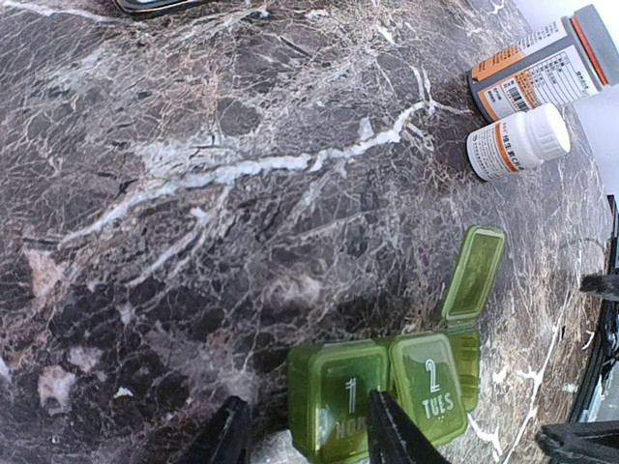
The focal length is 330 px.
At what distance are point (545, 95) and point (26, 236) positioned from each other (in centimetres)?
26.1

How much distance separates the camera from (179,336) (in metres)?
0.096

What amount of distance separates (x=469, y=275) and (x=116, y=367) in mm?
130

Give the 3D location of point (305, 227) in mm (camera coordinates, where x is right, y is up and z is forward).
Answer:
(1, 2, 121)

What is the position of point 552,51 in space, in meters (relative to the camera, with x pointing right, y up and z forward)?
(0.147, 0.106, 0.135)

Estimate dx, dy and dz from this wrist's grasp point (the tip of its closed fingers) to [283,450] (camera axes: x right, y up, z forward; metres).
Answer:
(-0.009, -0.026, 0.011)

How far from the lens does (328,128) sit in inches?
5.25

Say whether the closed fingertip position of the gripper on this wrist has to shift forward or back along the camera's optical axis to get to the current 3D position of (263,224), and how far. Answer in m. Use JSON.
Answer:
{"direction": "forward", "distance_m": 0.022}

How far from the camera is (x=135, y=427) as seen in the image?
0.084 m

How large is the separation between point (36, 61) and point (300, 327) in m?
0.139

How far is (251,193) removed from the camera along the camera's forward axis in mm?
114

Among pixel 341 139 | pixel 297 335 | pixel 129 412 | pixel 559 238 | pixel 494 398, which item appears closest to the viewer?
pixel 129 412

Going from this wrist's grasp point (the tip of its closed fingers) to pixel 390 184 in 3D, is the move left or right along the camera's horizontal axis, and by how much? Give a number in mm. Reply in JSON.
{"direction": "right", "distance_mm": 37}

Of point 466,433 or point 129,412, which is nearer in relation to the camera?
point 129,412

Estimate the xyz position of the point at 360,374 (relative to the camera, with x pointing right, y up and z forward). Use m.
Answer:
(0.018, -0.043, 0.094)

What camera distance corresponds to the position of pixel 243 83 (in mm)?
119

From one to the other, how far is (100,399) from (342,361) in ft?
0.251

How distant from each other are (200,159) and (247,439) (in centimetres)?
9.5

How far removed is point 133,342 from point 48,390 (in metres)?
0.034

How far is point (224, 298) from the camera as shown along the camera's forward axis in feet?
0.343

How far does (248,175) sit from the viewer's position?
0.375 ft

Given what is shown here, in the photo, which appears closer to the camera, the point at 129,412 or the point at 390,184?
the point at 129,412

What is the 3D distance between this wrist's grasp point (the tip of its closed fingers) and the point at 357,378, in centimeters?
1.8

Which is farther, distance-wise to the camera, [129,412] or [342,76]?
[342,76]

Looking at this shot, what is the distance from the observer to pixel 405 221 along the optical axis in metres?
0.145

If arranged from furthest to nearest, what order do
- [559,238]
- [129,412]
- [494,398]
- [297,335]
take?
[559,238] → [494,398] → [297,335] → [129,412]

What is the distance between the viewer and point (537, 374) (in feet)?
0.634
